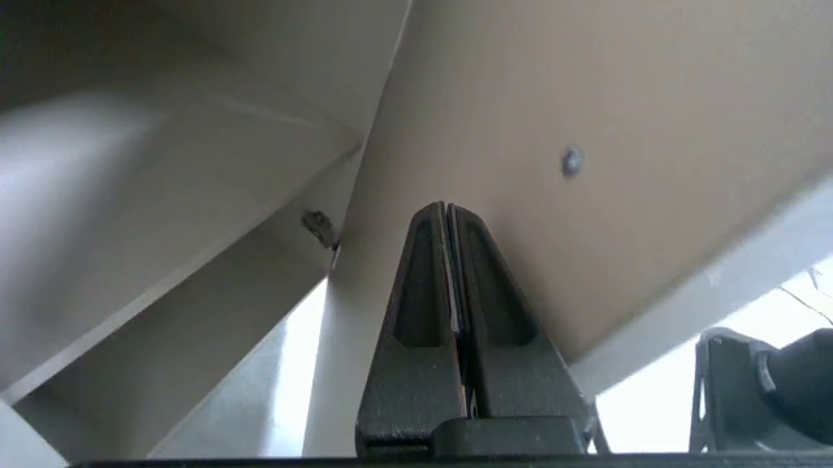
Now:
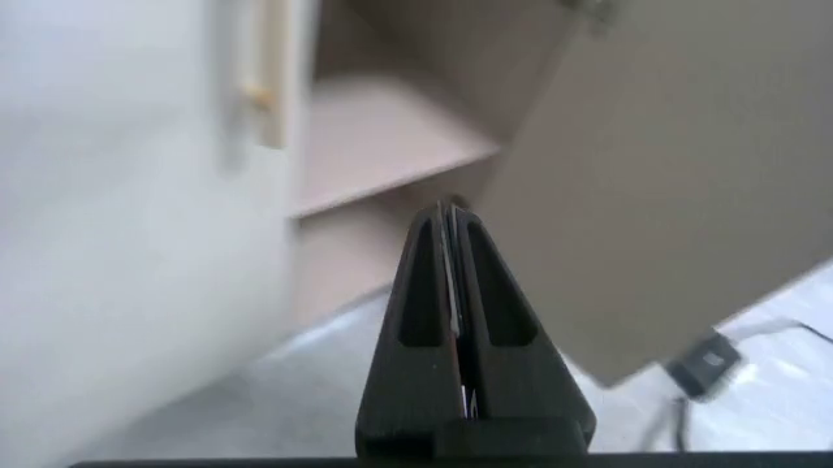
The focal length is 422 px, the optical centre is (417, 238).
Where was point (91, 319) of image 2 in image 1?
out of view
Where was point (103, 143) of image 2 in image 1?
out of view
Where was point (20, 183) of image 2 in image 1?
out of view
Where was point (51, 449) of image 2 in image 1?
out of view
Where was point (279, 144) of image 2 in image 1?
out of view
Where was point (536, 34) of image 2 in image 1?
out of view
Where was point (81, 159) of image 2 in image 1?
out of view
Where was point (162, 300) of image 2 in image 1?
out of view
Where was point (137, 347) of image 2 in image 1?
out of view
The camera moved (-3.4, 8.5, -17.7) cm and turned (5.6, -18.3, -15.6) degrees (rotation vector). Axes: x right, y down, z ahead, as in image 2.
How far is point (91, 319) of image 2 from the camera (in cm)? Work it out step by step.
Match in image 1: out of view, so can't triangulate
Estimated depth ~ 35.6 cm
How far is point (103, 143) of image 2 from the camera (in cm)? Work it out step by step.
Match in image 1: out of view, so can't triangulate
Estimated depth ~ 25.2 cm
